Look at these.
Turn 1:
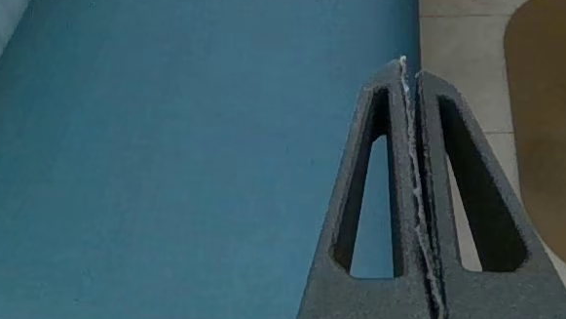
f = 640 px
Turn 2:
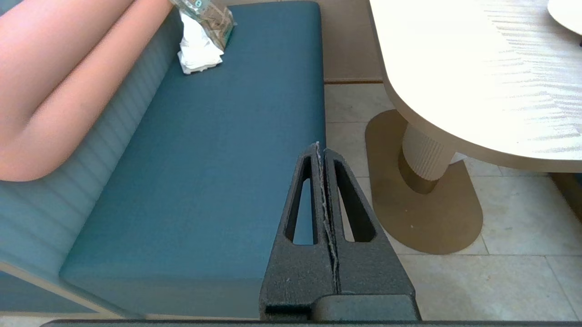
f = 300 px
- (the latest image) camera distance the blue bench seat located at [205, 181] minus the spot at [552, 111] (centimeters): 28.9
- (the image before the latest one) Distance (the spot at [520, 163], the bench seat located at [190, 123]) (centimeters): 62.1
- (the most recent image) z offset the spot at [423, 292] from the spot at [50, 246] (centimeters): 35.9
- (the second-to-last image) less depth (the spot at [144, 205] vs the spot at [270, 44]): spot at [144, 205]
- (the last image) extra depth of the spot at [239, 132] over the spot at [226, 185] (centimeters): 9.7
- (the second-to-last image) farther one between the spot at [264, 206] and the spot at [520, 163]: spot at [520, 163]
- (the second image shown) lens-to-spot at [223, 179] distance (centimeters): 62.3
